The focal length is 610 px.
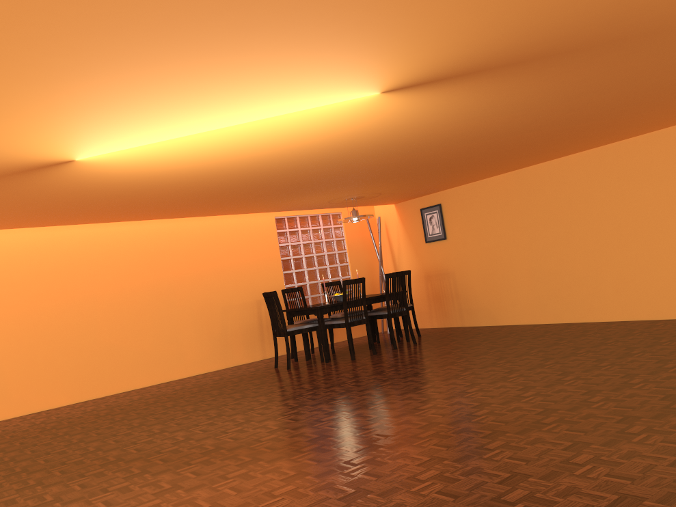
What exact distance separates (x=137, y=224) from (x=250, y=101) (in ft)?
13.6

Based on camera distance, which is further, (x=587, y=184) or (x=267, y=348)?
(x=267, y=348)

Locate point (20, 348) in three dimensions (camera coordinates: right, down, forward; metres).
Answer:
(-3.02, 0.90, 5.74)

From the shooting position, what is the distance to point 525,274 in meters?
6.74

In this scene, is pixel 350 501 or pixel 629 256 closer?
pixel 350 501

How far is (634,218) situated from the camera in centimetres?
574

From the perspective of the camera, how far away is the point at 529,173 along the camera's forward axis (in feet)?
21.6

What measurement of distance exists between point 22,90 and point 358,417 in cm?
243

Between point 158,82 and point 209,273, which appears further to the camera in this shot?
point 209,273

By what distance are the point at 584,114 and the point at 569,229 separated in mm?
2191

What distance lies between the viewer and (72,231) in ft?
20.2

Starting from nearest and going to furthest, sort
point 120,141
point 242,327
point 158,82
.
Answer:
point 158,82
point 120,141
point 242,327

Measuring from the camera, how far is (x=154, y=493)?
8.88 ft

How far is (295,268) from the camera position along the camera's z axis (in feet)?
25.4

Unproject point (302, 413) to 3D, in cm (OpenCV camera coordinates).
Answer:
(-23, 104, 391)

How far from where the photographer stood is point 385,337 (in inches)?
300

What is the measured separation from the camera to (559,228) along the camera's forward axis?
6367mm

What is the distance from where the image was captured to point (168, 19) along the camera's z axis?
1903 millimetres

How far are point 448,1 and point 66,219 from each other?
4376 millimetres

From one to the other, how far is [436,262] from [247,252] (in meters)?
2.40

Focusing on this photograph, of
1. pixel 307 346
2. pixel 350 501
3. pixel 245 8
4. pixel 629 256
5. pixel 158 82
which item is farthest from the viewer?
pixel 307 346

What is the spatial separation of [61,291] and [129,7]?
4.87m

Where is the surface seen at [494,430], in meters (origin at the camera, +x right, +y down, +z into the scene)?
(0.74, 0.84, 2.89)
